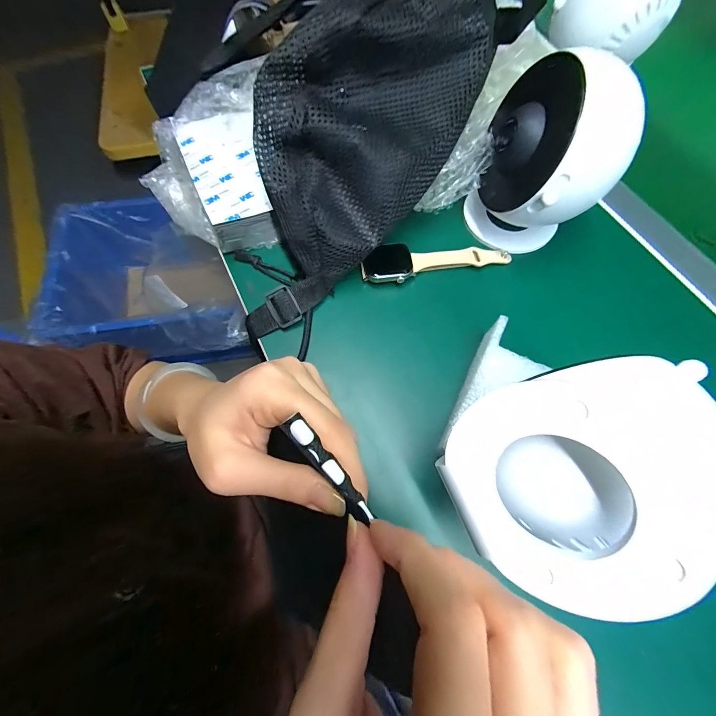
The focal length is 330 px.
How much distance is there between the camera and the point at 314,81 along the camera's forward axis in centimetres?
22.0

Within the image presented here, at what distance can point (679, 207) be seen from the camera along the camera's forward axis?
0.49 metres

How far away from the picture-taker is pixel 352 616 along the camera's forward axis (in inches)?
3.80

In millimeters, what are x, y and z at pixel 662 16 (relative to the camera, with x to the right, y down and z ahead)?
(288, -322, 307)

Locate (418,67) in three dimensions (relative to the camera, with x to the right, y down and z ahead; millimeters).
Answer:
(43, -207, 232)

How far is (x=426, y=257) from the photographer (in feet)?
0.94

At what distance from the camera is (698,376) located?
14.6cm

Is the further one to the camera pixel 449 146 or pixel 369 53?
pixel 449 146

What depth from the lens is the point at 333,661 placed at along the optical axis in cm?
9.1

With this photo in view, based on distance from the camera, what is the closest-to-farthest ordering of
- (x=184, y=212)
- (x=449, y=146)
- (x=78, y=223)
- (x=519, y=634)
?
(x=519, y=634) < (x=449, y=146) < (x=184, y=212) < (x=78, y=223)

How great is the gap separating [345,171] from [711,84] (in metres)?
0.61

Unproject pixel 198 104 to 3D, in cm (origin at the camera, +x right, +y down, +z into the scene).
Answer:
(-14.6, -23.2, 29.8)

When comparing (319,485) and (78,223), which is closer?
(319,485)

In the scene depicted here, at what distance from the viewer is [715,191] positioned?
45.8cm

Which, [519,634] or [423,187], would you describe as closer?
[519,634]

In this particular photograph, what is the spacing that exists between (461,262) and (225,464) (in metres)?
0.25

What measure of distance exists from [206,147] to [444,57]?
20.7 centimetres

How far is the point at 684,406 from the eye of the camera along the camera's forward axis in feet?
0.46

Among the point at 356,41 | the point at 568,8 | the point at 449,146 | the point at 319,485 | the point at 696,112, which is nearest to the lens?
the point at 319,485

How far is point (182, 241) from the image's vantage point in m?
1.08

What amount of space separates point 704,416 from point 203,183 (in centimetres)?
35.5

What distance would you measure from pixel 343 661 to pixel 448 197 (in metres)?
0.30

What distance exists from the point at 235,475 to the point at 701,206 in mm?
694
